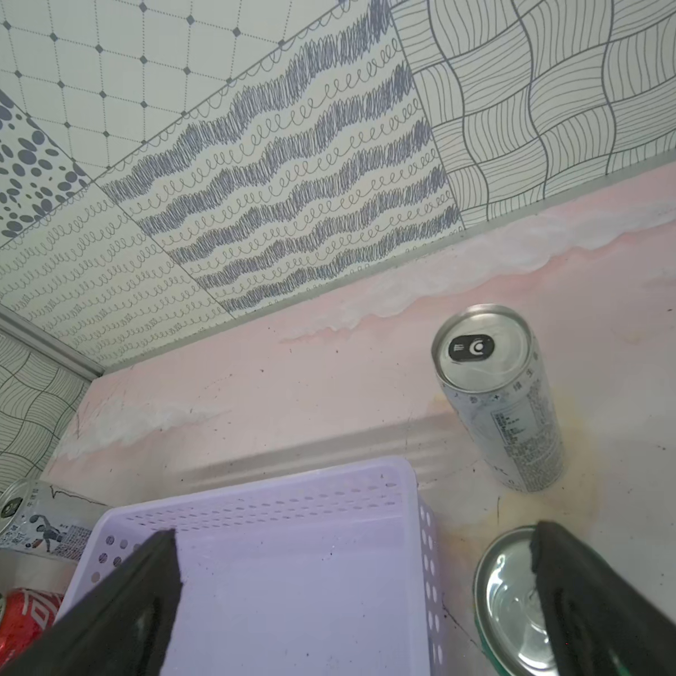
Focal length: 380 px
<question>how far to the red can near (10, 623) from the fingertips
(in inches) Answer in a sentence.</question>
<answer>Distance from the claw tips to the red can near (10, 623) is estimated at 16.6 inches.</answer>
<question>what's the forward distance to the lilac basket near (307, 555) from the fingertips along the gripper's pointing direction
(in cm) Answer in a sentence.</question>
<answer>Along where the gripper points, the separation between its tips and the lilac basket near (307, 555) is 15.8 centimeters.</answer>
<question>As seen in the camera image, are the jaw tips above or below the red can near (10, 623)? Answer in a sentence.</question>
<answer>In the camera image, the jaw tips are above the red can near (10, 623).</answer>
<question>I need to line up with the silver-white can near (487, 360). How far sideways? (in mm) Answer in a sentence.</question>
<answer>The lateral move that lines the hand up with the silver-white can near (487, 360) is 70 millimeters to the right.</answer>
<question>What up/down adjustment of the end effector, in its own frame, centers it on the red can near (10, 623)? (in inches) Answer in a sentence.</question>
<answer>In the end effector's frame, the vertical correction needed to align with the red can near (10, 623) is 10.6 inches down.</answer>
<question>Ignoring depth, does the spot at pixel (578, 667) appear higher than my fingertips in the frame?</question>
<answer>No.</answer>
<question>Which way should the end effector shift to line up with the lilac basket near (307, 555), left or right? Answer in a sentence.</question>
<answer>In the photo, the lilac basket near (307, 555) is found to the left of the gripper.</answer>
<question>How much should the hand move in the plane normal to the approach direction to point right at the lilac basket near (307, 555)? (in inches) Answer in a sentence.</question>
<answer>Aligning the claw with the lilac basket near (307, 555) in the tool frame takes 1.7 inches to the left and 9.2 inches down.</answer>
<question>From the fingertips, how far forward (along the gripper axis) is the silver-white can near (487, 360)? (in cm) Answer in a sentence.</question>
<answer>The approach depth from the fingertips to the silver-white can near (487, 360) is about 11.1 centimeters.</answer>
